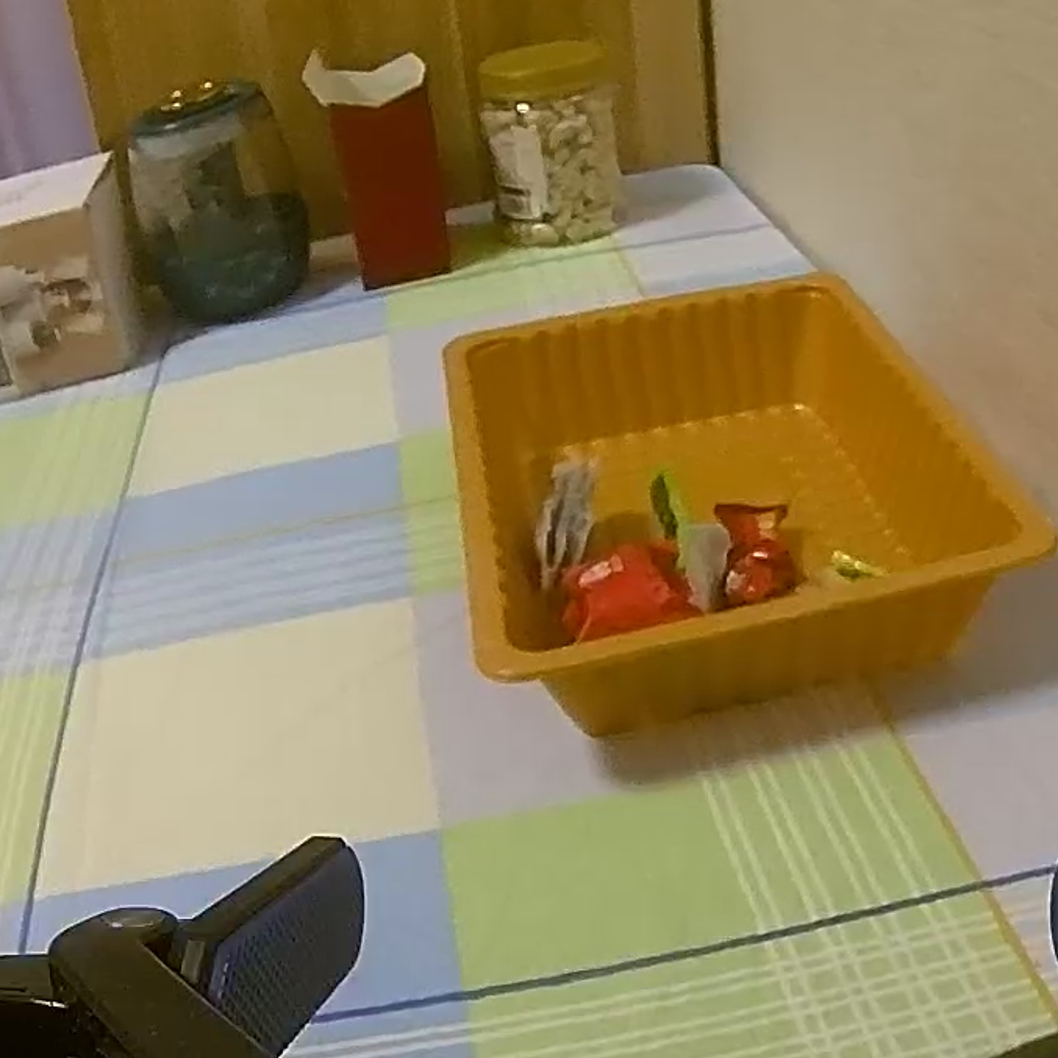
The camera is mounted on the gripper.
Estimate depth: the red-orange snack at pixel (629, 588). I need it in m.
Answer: 0.425 metres
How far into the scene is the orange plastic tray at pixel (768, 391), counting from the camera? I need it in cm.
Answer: 63.4 centimetres
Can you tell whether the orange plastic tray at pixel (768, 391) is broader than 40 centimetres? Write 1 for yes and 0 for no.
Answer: 0
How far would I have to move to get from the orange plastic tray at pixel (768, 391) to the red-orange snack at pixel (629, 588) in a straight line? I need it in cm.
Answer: 24.2 centimetres
